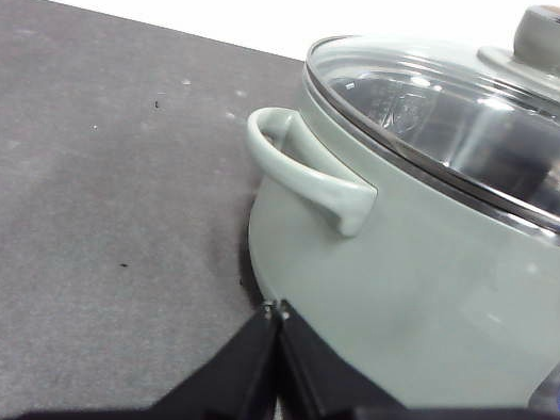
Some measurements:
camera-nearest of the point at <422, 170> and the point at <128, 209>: the point at <422, 170>
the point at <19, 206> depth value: 314 mm
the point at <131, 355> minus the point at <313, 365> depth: 152 mm
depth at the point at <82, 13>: 665 mm
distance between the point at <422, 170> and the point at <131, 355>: 168 mm
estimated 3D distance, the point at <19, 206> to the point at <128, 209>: 67 mm
